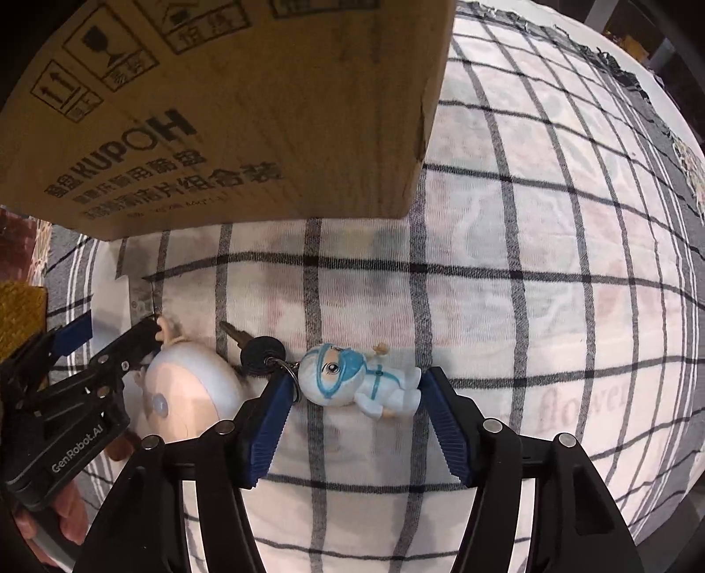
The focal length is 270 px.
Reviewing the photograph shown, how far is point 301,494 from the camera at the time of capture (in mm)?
120

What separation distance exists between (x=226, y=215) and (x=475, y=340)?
13.8 centimetres

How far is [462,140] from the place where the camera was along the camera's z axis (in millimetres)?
131

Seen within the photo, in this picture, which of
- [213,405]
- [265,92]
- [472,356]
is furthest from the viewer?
[472,356]

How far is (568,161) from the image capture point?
124 millimetres

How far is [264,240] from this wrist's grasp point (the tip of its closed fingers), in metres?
0.086

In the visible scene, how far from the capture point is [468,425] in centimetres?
7.3

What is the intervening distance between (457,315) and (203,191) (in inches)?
4.93

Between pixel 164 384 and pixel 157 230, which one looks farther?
pixel 157 230

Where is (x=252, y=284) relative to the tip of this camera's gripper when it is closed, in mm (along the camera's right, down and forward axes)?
(-55, -46, 4)

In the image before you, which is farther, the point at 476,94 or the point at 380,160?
the point at 476,94

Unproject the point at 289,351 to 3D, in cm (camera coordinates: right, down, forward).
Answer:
(-3.3, 2.3, 12.8)

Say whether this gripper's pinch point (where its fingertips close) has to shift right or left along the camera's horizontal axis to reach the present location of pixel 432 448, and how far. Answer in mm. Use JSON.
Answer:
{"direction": "right", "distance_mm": 36}

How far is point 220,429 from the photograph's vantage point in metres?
0.071

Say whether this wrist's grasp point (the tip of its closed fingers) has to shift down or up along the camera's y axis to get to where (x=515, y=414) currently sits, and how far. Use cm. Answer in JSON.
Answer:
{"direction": "down", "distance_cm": 2.1}

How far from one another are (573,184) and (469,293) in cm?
11.4

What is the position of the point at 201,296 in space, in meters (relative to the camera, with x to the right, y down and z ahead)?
(-0.087, -0.004, 0.135)

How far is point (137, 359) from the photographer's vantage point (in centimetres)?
11.0

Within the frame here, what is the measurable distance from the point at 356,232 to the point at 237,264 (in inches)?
2.58

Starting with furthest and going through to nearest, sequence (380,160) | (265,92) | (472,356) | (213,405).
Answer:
(472,356), (213,405), (380,160), (265,92)

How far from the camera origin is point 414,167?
0.079 m

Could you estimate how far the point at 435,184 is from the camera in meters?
0.129

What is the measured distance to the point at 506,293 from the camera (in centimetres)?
12.1

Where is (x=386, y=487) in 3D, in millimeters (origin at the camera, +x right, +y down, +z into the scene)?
(16, 95, 117)

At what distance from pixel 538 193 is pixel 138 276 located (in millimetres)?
262

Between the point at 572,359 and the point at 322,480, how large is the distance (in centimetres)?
15.1

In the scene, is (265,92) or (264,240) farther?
(264,240)
